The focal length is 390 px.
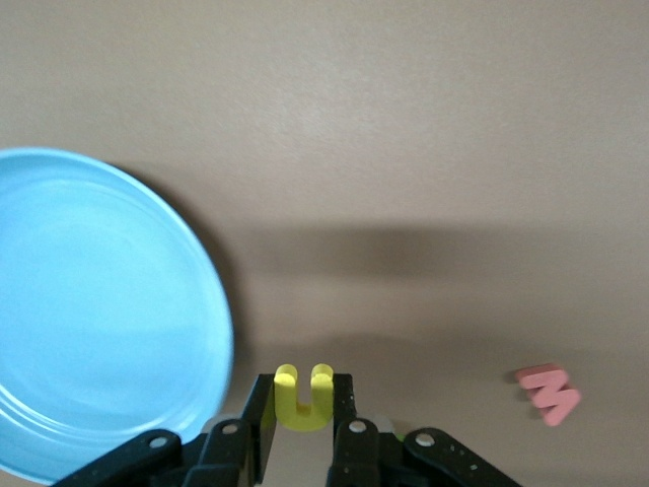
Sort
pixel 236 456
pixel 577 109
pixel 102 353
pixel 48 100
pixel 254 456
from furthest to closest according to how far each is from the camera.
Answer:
pixel 102 353 → pixel 48 100 → pixel 577 109 → pixel 254 456 → pixel 236 456

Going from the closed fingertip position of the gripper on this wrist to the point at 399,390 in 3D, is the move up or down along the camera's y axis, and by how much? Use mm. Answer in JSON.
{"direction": "down", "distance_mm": 22}

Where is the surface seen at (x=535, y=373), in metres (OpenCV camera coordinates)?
(0.117, 0.071, 0.219)

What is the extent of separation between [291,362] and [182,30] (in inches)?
7.61

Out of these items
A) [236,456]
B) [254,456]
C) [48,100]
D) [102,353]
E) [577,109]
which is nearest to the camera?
[236,456]

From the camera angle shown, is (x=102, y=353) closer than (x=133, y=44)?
No

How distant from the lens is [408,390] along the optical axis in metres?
0.23

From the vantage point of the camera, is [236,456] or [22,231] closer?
[236,456]

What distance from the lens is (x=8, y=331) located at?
240mm

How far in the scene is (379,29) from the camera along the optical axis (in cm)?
19.8

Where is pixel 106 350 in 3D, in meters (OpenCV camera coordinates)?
(-0.135, 0.062, 0.238)

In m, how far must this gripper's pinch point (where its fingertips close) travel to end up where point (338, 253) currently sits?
0.08

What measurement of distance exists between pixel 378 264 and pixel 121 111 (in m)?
0.17

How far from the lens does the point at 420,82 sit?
0.659 feet

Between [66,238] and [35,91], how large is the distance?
8.3cm

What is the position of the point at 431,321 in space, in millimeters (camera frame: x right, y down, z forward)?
(59, 42, 224)

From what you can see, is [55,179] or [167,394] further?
[167,394]

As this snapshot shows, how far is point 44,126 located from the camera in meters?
0.22

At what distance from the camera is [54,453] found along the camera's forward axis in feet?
0.79

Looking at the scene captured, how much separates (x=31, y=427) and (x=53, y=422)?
12 millimetres

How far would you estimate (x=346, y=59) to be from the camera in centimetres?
20.2

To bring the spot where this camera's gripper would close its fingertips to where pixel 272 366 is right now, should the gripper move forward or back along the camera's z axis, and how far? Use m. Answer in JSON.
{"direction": "forward", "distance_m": 0.072}

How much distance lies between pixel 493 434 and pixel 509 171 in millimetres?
155

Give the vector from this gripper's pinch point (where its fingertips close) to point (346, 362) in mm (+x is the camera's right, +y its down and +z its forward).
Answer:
(21, 6, 69)

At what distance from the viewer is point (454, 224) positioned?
0.21 m

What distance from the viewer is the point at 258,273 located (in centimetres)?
22.6

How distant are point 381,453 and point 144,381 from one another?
18.1 centimetres
